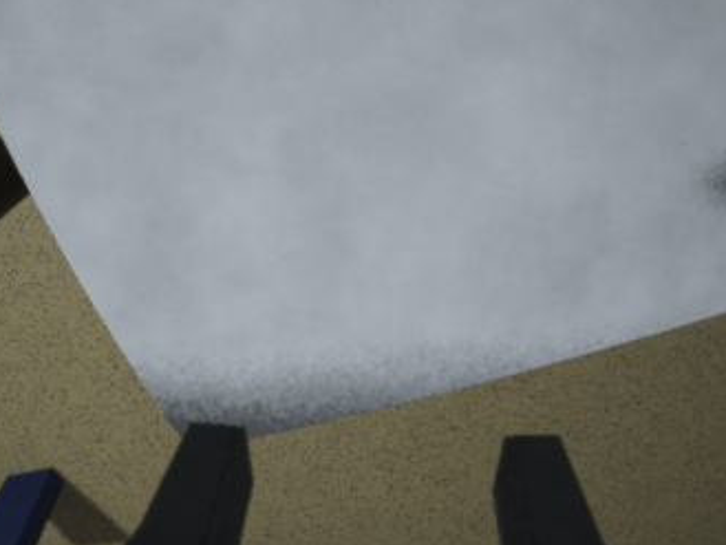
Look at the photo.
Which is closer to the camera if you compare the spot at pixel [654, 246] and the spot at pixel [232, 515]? spot at pixel [232, 515]
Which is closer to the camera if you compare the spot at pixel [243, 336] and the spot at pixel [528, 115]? spot at pixel [528, 115]
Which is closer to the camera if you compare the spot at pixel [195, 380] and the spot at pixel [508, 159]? spot at pixel [508, 159]
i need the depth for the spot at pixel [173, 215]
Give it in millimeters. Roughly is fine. 235
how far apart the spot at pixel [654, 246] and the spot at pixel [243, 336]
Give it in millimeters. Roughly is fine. 182
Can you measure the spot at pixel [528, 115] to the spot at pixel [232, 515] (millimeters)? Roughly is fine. 178
